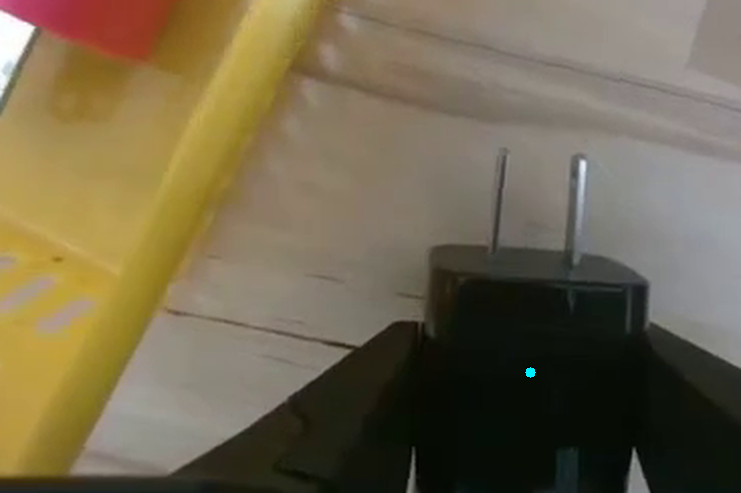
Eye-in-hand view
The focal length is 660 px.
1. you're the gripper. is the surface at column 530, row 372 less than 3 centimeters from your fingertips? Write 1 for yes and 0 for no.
1
